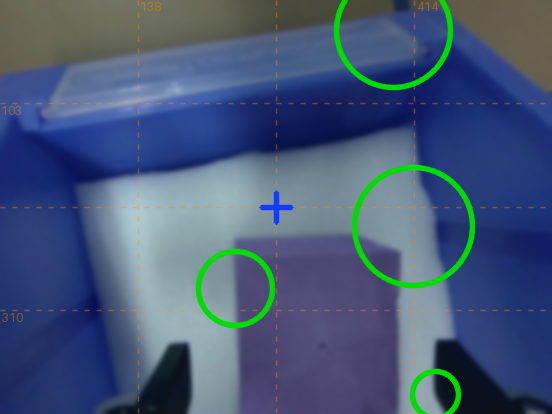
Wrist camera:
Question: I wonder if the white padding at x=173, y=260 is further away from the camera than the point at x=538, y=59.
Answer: no

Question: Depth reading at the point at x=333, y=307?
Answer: Looks like 138 mm.

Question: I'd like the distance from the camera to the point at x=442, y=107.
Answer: Around 178 mm.

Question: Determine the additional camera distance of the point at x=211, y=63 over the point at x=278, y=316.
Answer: Depth difference is 32 mm.

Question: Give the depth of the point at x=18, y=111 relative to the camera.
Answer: The depth is 149 mm.

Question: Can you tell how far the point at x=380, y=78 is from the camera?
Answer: 170 mm or so.

